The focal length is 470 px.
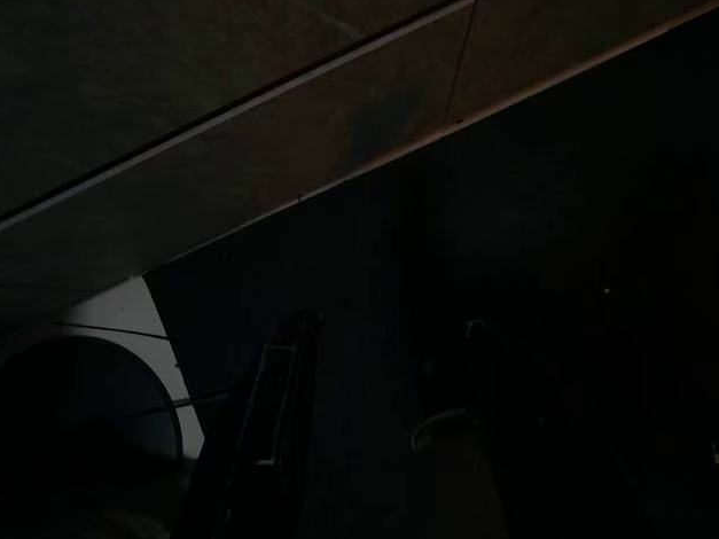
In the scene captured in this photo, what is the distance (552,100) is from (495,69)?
22.8cm

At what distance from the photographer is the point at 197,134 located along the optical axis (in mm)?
352

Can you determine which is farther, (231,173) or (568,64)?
(568,64)

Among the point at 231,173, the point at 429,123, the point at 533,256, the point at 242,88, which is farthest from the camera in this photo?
the point at 533,256

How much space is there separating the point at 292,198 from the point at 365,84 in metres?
0.280

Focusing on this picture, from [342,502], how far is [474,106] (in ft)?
1.769

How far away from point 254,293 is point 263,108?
0.353 metres

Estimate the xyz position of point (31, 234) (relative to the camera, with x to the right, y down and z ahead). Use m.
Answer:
(-0.277, -0.030, 0.393)

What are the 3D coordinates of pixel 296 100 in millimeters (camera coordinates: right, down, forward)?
(-50, -133, 366)

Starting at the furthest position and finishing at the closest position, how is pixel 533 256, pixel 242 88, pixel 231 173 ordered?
pixel 533 256, pixel 231 173, pixel 242 88

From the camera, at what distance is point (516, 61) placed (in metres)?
0.479

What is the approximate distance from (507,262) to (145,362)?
53.4 centimetres

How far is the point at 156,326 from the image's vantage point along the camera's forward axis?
67.1cm

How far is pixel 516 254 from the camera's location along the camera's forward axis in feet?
2.099

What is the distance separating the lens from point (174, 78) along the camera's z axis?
284mm

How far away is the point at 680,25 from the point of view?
0.652m

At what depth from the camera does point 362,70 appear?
0.364 m

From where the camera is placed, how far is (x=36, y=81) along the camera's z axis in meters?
0.243

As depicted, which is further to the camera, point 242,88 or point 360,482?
point 360,482

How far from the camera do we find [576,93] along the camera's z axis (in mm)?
654

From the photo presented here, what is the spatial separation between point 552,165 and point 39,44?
601 millimetres

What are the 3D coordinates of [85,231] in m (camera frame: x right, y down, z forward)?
(-0.254, -0.036, 0.431)

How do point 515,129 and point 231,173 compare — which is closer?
point 231,173
